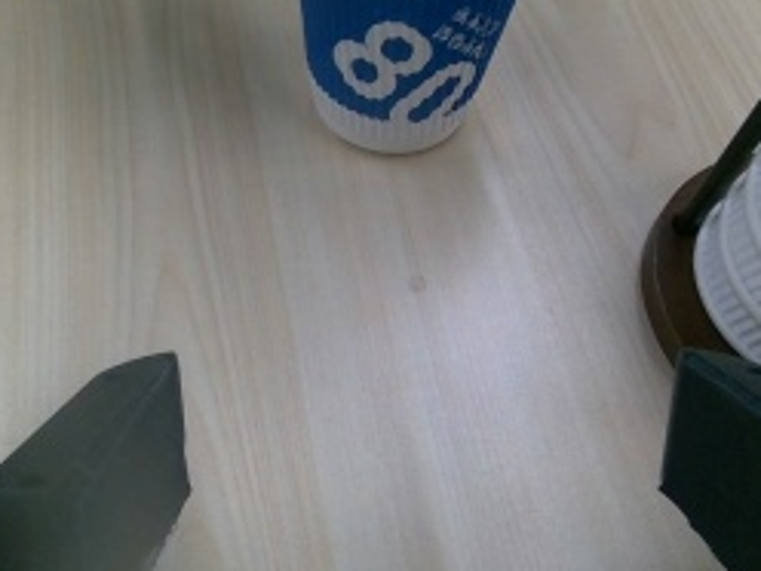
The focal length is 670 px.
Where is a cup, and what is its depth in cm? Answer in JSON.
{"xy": [403, 35], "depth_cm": 18.6}
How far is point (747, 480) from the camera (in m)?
0.080
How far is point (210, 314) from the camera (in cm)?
21.2
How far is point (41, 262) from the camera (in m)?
0.220
